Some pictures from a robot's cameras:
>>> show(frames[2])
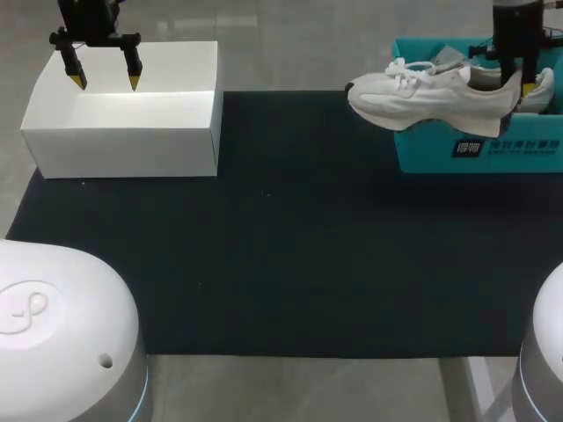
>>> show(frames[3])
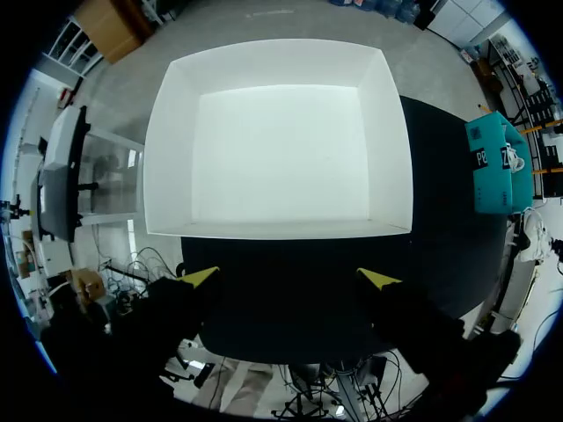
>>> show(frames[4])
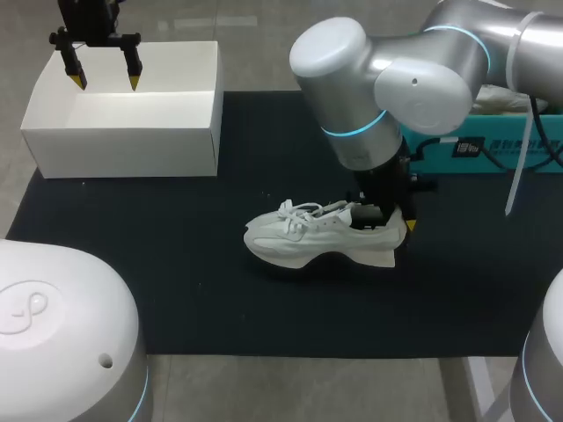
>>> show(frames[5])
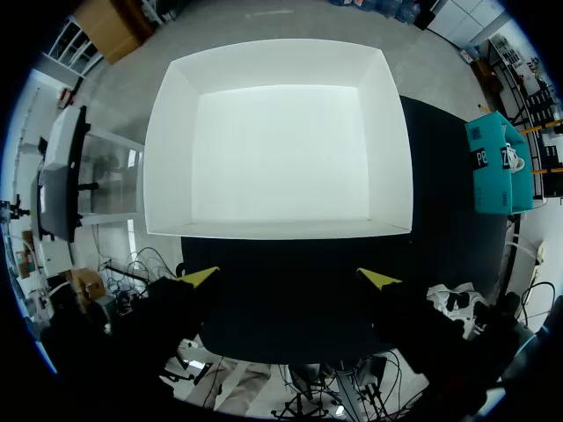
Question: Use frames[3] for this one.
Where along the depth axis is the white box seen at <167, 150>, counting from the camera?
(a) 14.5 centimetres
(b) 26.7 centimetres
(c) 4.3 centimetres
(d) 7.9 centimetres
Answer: b

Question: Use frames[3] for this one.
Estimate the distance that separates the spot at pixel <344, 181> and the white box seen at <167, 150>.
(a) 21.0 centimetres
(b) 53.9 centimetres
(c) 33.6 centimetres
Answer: c

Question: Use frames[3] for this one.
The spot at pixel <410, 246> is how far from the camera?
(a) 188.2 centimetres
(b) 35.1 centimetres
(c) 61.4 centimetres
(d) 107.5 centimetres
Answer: b

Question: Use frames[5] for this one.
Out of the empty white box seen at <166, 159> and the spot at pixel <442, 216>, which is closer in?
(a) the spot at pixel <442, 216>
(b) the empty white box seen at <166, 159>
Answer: b

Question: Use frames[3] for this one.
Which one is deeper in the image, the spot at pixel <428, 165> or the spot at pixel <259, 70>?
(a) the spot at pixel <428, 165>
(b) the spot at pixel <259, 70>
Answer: a

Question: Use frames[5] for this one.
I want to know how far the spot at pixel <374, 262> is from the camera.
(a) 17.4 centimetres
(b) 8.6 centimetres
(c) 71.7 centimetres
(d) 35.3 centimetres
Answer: d

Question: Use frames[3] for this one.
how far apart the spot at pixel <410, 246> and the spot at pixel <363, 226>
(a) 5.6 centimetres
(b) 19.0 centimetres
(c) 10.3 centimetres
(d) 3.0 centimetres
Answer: b

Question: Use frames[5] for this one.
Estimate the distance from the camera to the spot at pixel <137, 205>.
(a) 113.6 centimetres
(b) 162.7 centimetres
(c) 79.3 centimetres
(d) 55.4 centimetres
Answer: a

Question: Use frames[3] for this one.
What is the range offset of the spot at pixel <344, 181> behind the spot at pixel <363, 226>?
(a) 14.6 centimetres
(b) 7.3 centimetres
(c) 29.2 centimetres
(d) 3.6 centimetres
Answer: b

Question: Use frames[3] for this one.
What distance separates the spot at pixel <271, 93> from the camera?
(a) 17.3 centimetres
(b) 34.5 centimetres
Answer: b

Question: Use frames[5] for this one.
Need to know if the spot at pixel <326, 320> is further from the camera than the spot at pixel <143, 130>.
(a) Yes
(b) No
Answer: b

